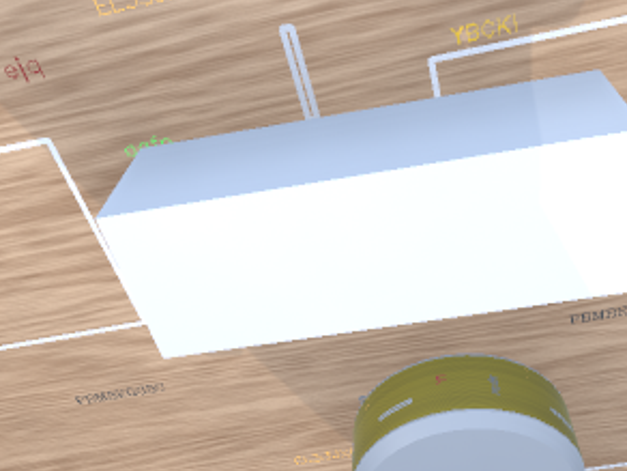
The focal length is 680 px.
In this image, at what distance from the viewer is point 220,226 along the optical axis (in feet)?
0.58

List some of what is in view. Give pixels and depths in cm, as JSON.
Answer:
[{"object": "block", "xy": [383, 216], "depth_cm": 17.0}, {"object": "can", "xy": [464, 459], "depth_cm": 22.6}]

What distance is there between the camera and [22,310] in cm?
25.0

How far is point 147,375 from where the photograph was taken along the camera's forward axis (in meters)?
0.26

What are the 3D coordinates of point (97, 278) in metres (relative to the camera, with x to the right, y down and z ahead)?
(-0.073, 0.015, 0.239)

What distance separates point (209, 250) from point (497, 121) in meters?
0.08

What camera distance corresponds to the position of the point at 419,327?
0.791 ft

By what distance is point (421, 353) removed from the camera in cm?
24.8

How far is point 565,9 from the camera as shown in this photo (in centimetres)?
17.6

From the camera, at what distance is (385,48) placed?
0.612 ft

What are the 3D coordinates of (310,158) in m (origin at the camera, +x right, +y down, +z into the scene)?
(-0.001, -0.020, 0.178)

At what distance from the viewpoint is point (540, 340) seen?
0.789 feet
